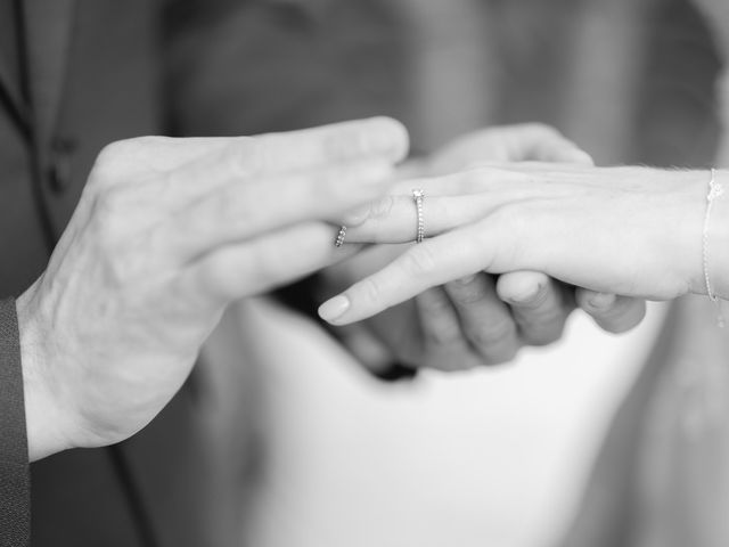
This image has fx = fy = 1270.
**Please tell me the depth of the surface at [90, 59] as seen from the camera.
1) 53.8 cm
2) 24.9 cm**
1) 53.8 cm

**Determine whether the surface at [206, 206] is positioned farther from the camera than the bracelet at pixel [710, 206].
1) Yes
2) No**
2) No

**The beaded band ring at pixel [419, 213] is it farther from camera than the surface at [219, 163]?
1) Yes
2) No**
1) Yes

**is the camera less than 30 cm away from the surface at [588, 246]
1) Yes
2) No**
2) No

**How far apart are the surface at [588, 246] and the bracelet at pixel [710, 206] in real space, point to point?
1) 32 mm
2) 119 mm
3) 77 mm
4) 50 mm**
4) 50 mm

